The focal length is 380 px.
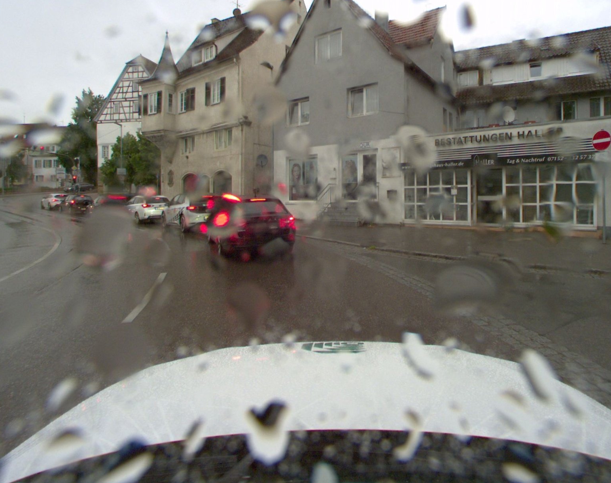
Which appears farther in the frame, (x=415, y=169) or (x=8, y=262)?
(x=415, y=169)

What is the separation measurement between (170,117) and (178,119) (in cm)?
59

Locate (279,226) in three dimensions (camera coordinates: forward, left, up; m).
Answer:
(8.70, 0.56, 0.36)

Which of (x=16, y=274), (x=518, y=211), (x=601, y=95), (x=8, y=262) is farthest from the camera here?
(x=601, y=95)

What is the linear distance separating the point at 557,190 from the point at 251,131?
1620cm

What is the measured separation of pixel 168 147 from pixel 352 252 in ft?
70.8

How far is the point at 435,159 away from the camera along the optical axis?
1488 cm

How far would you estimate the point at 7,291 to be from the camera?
269 inches

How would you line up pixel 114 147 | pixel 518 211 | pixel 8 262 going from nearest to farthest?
pixel 8 262 < pixel 518 211 < pixel 114 147

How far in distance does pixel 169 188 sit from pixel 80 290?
74.3ft

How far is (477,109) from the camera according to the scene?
73.9 ft

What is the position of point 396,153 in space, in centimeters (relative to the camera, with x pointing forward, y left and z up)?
(1585, -394, 370)

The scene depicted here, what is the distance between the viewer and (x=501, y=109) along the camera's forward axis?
22.0 meters

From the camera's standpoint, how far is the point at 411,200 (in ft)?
51.4

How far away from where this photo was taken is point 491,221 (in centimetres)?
1660

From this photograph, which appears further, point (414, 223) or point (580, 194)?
point (414, 223)

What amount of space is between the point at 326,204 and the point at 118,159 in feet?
109

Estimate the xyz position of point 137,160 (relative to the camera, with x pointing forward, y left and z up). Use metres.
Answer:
(37.34, 15.98, 7.74)

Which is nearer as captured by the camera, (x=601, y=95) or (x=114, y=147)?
(x=601, y=95)

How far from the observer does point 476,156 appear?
13218 millimetres

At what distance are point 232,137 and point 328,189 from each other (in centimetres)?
809

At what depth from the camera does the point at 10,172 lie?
61786mm

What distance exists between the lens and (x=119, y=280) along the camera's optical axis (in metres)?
7.36
